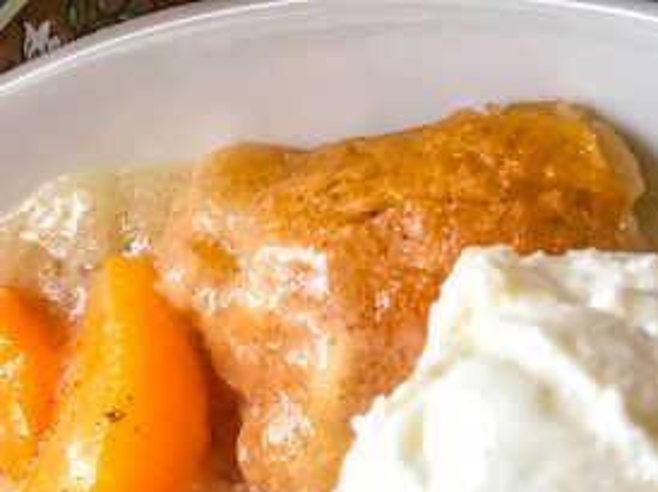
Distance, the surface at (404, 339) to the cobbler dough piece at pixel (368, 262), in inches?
About 0.4in apart.

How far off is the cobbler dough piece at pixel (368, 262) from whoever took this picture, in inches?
The depth is 13.1in.

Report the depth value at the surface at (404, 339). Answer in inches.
Depth: 13.0in.

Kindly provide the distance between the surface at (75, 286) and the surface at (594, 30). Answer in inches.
I get 3.2in.

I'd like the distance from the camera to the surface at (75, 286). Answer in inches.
Close to 14.4in.

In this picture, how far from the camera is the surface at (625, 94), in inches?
The depth is 13.3in.

